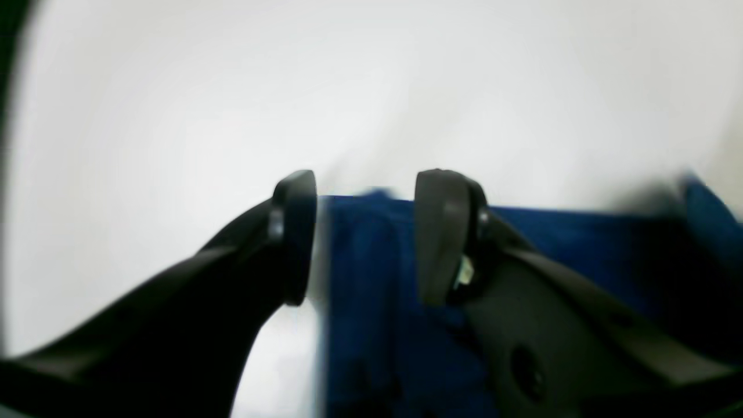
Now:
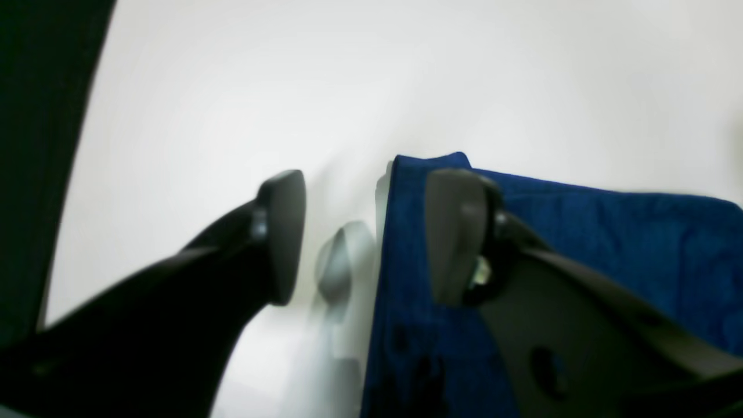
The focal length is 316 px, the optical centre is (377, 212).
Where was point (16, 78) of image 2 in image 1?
out of view
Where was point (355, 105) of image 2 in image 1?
[272, 152]
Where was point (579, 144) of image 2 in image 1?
[503, 166]
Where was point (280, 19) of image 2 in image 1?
[187, 72]
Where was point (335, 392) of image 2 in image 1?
out of view
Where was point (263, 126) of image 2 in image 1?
[177, 184]
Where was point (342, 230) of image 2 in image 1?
hidden
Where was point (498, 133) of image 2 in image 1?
[421, 164]
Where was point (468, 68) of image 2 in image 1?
[385, 102]
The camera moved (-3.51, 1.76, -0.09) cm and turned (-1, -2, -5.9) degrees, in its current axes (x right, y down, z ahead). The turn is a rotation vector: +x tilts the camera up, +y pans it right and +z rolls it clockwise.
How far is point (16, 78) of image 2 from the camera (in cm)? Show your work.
Match in image 1: out of view, so can't triangulate
Estimated depth ≈ 15.6 cm
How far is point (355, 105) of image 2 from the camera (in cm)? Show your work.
Match in image 1: (272, 152)
Lens distortion: small
Corrected for the turn = (272, 152) rotated by (1, 2, 5.9) degrees = (291, 137)
Shift in x = 291 - 355 = -64 px
Pixels from centre = 291 - 377 = -86 px
Depth = (focal length × move right - pixels from centre × move ahead) / shift = (316 × (-3.51) - (-86) × (-0.09)) / (-64) = (-1109.16 - 7.74) / (-64) = -1116.9 / (-64) = 17.5 cm
